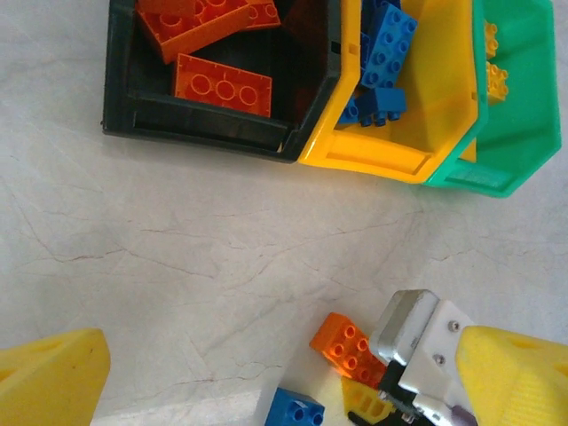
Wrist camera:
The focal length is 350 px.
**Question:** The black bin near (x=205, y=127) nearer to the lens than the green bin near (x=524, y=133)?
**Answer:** yes

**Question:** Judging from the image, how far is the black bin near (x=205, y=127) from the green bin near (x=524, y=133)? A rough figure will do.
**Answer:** 30 centimeters

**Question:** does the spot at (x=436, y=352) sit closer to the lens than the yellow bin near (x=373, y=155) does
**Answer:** yes

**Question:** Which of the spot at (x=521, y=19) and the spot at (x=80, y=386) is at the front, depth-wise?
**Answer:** the spot at (x=80, y=386)

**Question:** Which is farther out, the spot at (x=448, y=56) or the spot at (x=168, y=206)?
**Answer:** the spot at (x=448, y=56)

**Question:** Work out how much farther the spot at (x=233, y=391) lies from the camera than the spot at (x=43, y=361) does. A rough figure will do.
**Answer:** 16 centimeters

